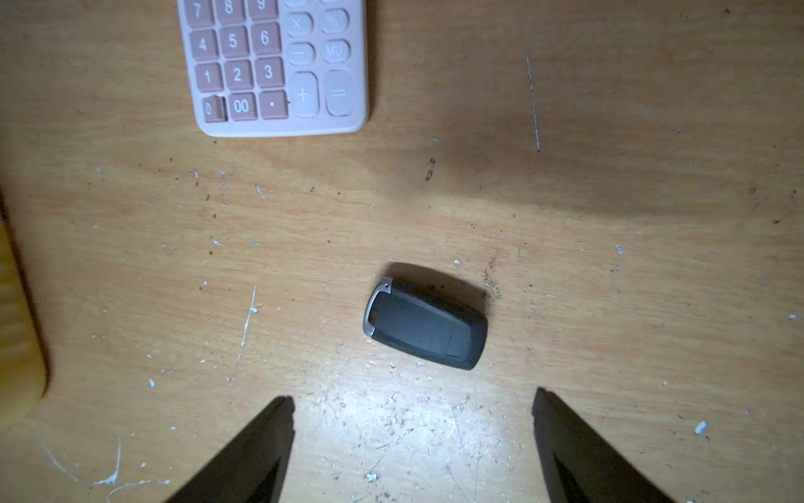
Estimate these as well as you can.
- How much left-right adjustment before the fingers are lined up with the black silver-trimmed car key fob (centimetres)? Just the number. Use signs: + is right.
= +1.7
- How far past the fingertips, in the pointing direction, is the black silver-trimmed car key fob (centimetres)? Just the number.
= 6.6
